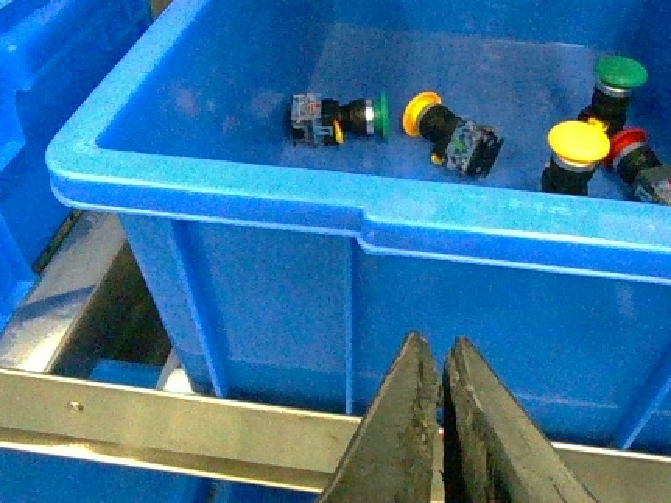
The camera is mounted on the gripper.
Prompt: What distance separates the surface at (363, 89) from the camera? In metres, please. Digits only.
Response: 0.554

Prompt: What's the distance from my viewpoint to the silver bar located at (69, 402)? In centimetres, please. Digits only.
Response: 32.3

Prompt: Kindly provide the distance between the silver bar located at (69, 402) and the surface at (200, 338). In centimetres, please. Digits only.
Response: 9.4

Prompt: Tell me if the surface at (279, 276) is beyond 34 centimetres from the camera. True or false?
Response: False.

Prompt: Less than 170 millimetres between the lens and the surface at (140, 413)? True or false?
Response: False.

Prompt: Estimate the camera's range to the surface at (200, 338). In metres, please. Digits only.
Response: 0.278

